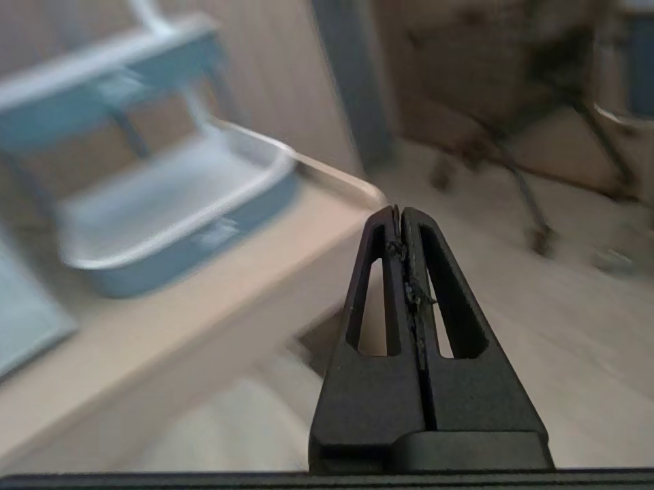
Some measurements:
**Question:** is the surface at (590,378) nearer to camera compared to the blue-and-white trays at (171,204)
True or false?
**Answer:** False.

